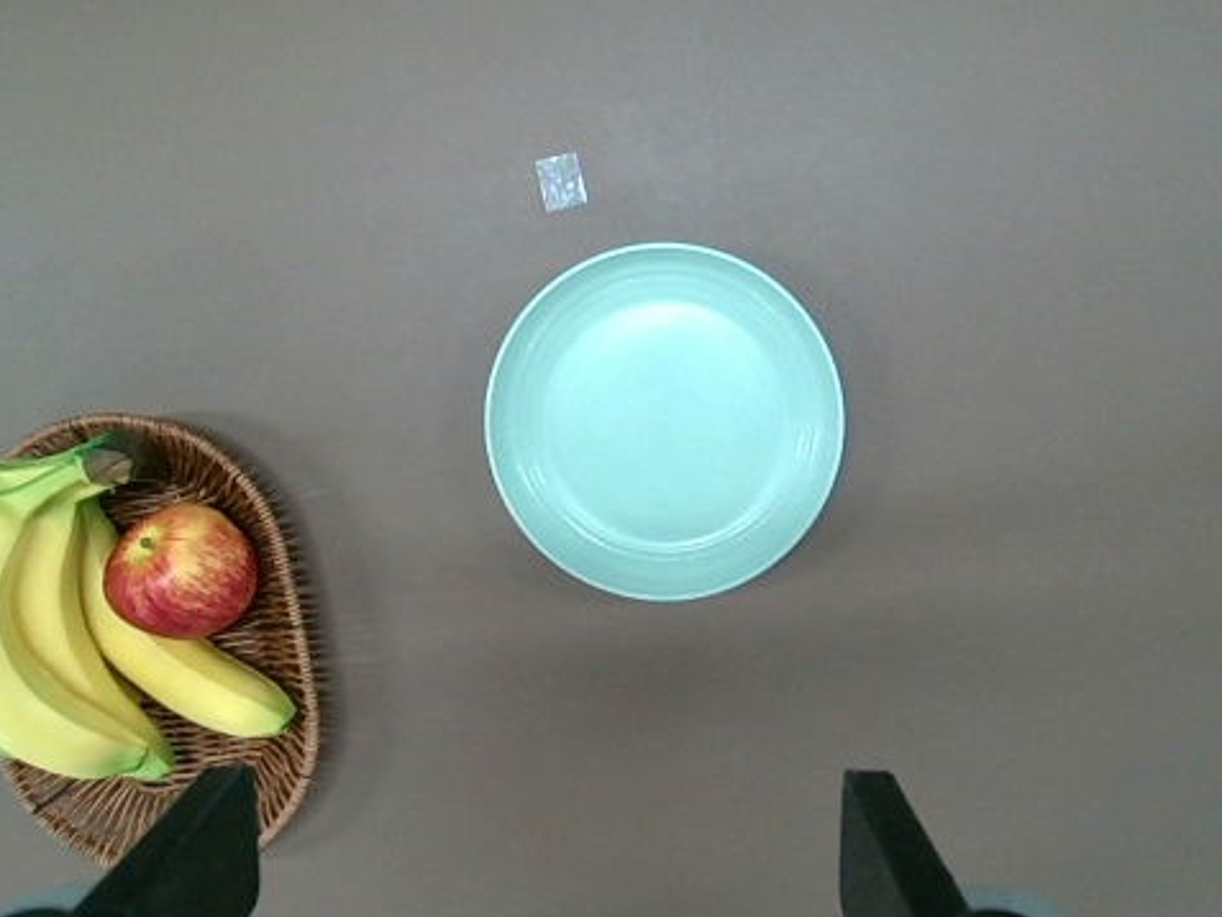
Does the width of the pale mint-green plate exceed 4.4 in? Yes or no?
yes
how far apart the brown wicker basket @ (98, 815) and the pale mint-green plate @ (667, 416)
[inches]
16.8 in
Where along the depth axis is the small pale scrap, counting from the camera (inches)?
22.1 in
